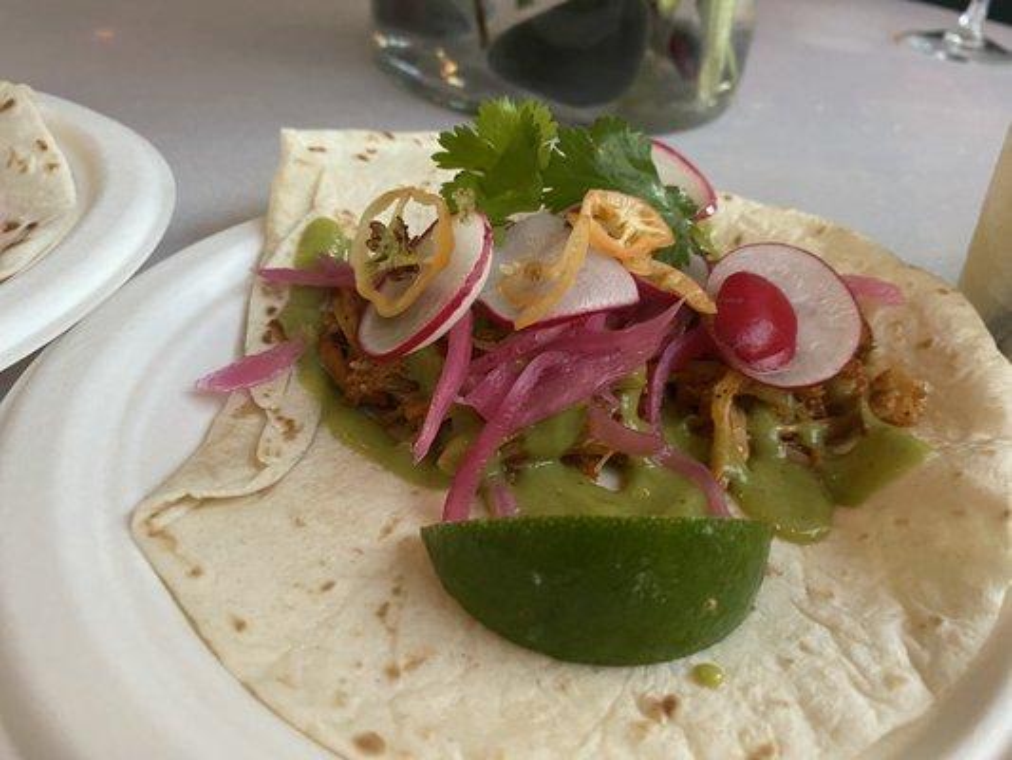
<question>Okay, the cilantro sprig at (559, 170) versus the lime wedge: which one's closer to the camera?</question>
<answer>the lime wedge</answer>
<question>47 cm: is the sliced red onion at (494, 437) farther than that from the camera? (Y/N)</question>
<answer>N</answer>
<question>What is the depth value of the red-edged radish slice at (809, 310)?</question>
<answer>29.9 cm</answer>
